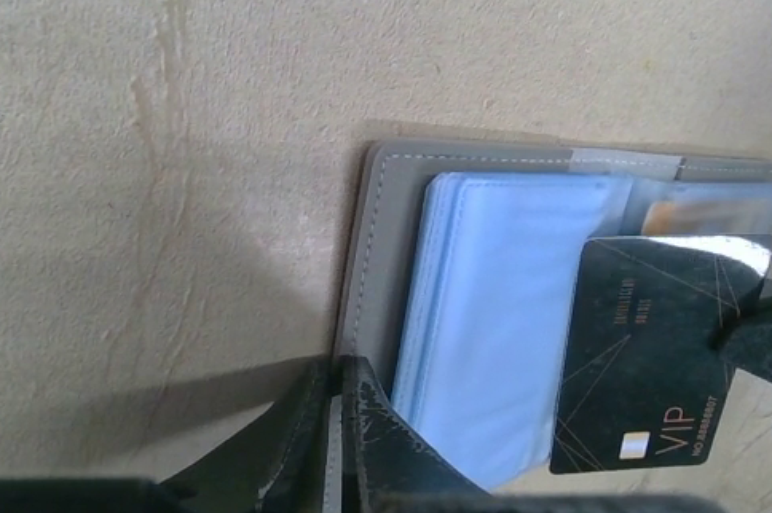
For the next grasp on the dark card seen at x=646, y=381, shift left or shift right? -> right
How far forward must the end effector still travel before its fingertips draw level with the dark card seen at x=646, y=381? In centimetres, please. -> 1.8
